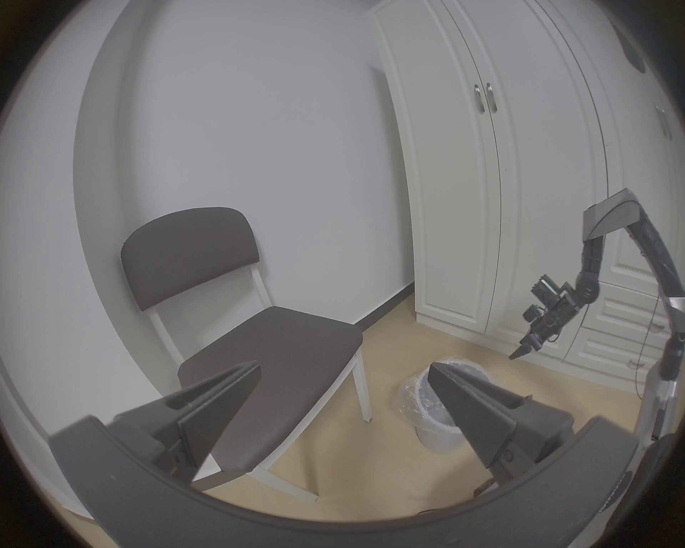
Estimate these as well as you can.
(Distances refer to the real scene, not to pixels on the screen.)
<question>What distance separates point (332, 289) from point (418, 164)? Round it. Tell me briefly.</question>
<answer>About 0.69 m, straight-line.</answer>
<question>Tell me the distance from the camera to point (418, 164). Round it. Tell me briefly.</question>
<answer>Roughly 0.69 m from the viewpoint.</answer>
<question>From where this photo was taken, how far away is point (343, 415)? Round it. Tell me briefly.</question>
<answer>0.60 m, roughly.</answer>
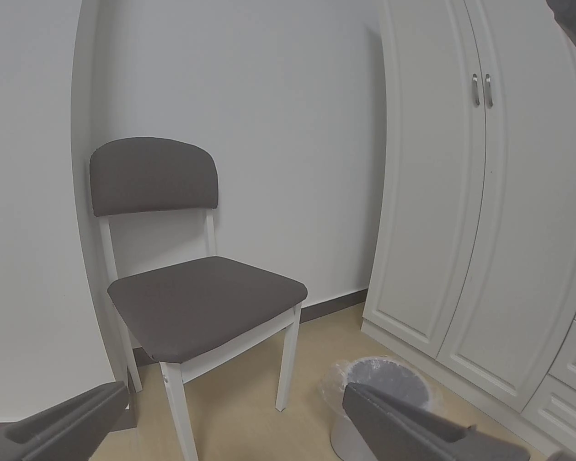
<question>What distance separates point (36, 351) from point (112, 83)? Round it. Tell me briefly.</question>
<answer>About 0.77 m, straight-line.</answer>
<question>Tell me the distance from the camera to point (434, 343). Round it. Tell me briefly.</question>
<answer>Roughly 0.82 m from the viewpoint.</answer>
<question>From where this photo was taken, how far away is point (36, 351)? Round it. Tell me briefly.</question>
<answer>0.29 m, roughly.</answer>
